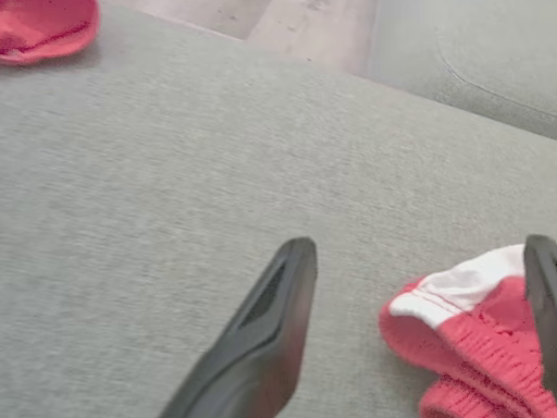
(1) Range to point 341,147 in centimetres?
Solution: 30.6
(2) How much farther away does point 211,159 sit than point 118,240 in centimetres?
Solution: 4.6
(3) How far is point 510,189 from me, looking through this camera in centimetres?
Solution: 30.8
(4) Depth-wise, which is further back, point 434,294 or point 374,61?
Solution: point 374,61
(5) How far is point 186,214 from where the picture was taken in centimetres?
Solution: 24.6
